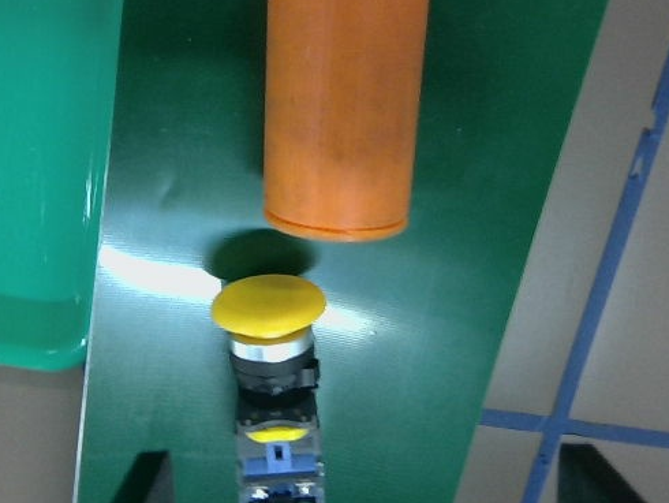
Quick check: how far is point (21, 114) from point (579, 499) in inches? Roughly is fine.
10 inches
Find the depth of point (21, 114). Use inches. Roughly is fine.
10 inches
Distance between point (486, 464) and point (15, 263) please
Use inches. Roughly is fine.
10 inches
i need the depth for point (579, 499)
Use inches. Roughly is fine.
5 inches
